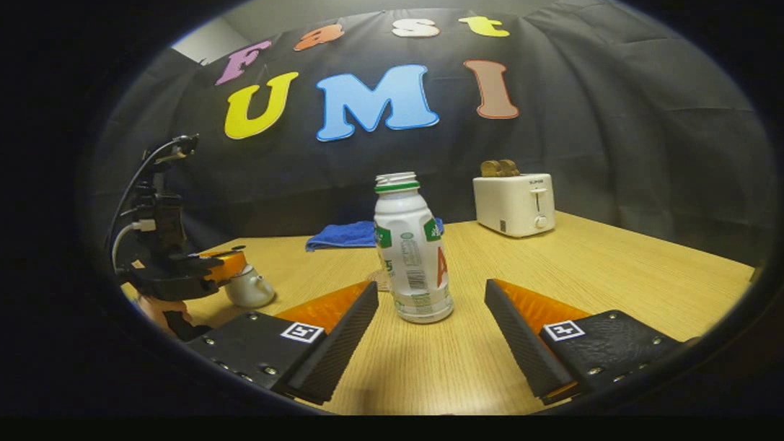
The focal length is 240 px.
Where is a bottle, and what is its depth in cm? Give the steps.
Pixel: (410, 244)
Edges: (379, 254), (442, 241)
Size in pixels = sqrt((442 - 379)**2 + (254 - 241)**2) = 64 px
Physical size ~ 5.5 cm
Distance = focal length * physical size / size in pixels = 240 * 5.5 / 64 = 20.6 cm
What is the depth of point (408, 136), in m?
0.641
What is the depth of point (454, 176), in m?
0.668
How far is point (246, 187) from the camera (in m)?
0.657
